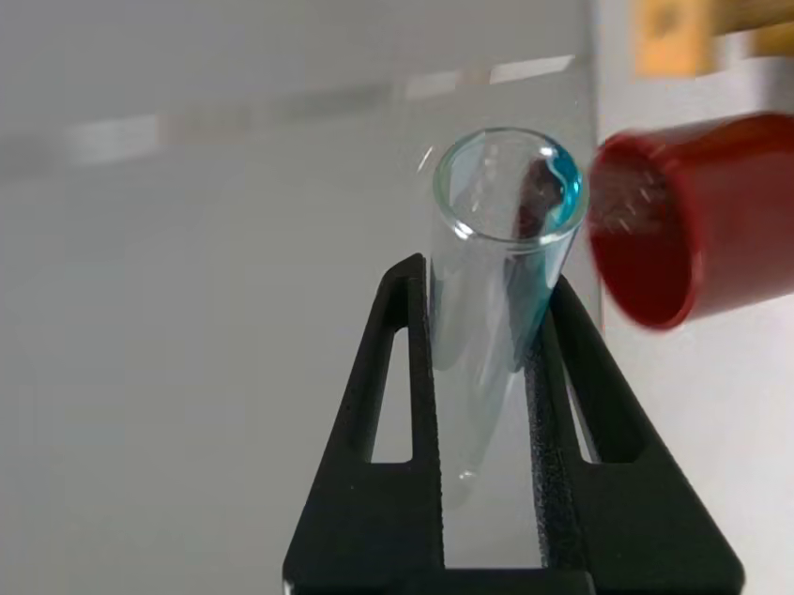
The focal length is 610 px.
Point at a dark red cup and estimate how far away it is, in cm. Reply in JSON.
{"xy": [740, 202], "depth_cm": 21.7}
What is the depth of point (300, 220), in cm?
39.6
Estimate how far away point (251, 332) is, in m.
0.414
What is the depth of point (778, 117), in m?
0.243
